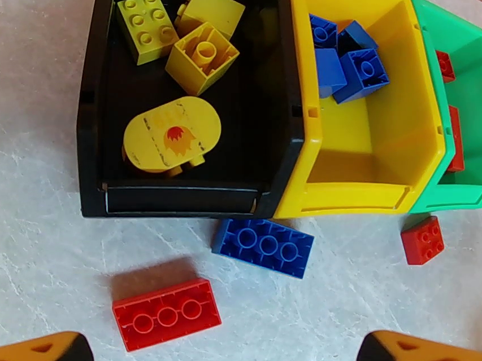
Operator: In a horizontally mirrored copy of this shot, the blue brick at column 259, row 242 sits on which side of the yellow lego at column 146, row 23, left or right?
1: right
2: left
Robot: 2
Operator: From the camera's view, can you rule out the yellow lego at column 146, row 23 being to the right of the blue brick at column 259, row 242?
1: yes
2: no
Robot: 1
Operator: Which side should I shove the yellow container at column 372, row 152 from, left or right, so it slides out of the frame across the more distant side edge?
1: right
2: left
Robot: 1
